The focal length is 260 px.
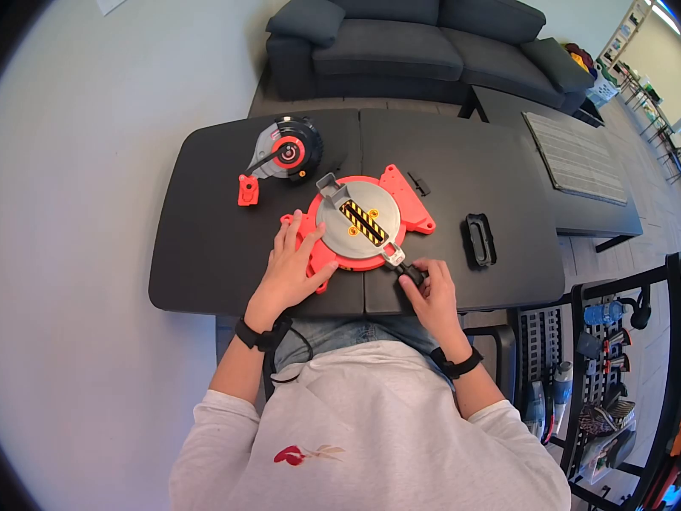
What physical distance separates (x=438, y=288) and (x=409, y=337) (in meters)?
0.16

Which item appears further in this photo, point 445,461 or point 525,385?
point 525,385

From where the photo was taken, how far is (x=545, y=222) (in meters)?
0.48

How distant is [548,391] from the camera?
0.84m

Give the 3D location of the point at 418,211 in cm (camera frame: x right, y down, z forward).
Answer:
(14.0, -8.1, 45.8)

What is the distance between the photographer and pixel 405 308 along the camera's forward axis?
0.45m

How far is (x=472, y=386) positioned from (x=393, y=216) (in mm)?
320

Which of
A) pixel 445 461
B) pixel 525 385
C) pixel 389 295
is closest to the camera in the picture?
pixel 445 461

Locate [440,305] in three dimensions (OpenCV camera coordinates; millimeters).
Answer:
(154, 77, 379)

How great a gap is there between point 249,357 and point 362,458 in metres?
0.22

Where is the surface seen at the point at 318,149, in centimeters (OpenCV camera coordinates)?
(-4.5, -21.0, 48.8)

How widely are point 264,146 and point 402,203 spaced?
0.913 ft

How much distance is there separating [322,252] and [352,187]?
13.0cm

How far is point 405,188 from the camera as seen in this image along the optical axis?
1.535 feet

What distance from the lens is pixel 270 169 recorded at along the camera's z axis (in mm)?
476

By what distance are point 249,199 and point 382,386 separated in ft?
1.32

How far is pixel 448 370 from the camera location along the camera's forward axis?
0.37 meters

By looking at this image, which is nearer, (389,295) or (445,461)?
(445,461)

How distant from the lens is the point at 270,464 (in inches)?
8.14

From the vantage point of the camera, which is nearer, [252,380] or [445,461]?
[445,461]

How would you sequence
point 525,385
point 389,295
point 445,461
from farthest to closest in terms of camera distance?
point 525,385
point 389,295
point 445,461

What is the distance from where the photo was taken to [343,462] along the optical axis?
207 millimetres

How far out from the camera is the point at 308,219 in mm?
458
